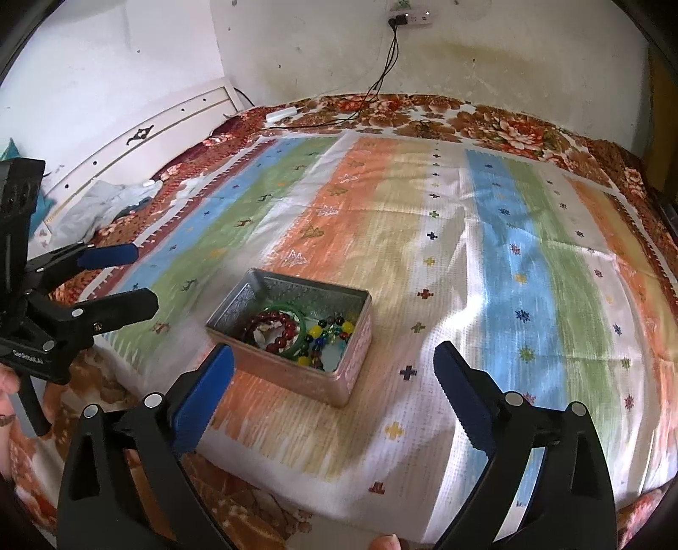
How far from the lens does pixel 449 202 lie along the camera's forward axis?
1.406ft

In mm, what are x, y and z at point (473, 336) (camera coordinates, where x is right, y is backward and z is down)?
(150, -257, 67)

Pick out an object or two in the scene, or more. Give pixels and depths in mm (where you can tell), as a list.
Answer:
- green bangle (302,323)
- red bead bracelet (278,328)
- open silver tin box (351,380)
- multicoloured bead bracelet (323,338)
- white headboard (148,135): 743 mm

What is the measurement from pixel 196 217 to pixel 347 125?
24.25 inches

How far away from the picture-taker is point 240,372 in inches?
10.09

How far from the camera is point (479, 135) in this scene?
68.2cm

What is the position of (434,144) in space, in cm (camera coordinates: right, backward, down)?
(27.9, -64.8, -38.5)

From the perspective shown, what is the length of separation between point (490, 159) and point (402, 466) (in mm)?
726

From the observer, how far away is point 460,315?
268mm

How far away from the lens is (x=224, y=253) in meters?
0.403

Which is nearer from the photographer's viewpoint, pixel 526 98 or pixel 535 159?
pixel 535 159

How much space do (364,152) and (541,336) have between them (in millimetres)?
586

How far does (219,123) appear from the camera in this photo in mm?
1032

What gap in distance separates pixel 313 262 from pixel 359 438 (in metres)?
0.243

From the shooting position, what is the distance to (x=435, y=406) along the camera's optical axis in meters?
0.196

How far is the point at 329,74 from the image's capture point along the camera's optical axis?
896 millimetres

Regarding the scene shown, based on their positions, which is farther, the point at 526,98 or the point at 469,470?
the point at 526,98

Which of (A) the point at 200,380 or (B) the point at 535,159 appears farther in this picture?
(B) the point at 535,159
